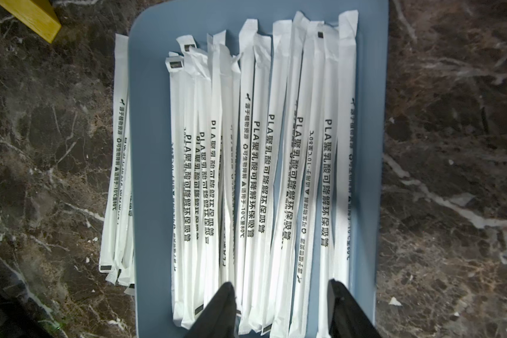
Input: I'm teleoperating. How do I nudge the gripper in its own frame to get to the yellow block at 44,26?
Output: left by 0.284 metres; up by 0.130 metres; forward by 0.223 metres
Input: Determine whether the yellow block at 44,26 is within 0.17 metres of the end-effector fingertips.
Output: no
